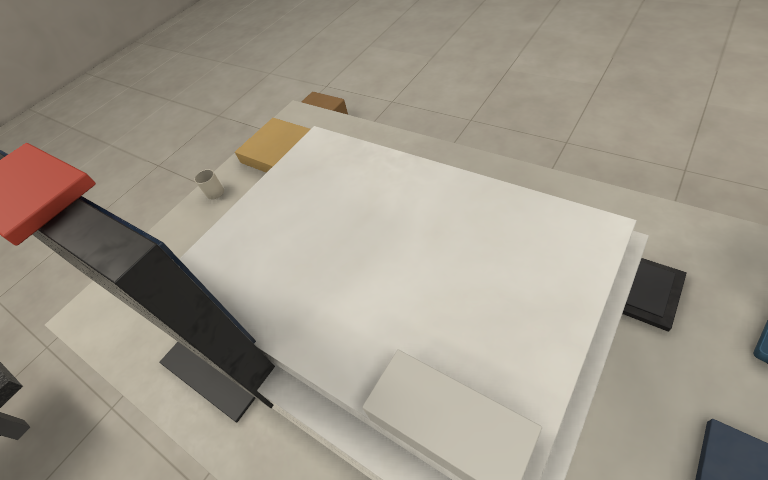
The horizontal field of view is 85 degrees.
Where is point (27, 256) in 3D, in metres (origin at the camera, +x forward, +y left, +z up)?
(2.584, 2.190, -0.101)

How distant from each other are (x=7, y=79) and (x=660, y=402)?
196.08 inches

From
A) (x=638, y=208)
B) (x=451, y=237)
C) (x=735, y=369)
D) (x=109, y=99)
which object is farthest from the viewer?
(x=109, y=99)

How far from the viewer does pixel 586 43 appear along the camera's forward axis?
9.885 ft

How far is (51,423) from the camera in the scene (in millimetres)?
1879

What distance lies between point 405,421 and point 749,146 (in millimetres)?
2627

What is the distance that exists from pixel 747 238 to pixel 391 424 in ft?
3.606

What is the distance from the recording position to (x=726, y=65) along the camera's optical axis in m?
2.623

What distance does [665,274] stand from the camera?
40.35 inches

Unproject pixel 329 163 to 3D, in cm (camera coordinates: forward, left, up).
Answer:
(93.1, 12.1, 16.9)

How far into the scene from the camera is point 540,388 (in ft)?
1.878

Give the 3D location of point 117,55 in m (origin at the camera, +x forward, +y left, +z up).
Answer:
(4.195, 2.657, 1.840)

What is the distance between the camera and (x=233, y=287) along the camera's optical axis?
0.763 m

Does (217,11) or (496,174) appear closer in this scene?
(496,174)

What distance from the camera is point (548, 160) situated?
7.782ft

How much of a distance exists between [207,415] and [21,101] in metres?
4.227

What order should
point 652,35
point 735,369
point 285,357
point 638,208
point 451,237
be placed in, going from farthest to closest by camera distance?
point 652,35 → point 638,208 → point 735,369 → point 451,237 → point 285,357

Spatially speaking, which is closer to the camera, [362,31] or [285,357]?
[285,357]

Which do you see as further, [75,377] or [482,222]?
[75,377]

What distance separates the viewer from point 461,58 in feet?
10.353

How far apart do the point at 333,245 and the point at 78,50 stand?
15.026 feet

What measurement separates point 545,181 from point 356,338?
0.903m

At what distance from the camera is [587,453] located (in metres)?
0.844
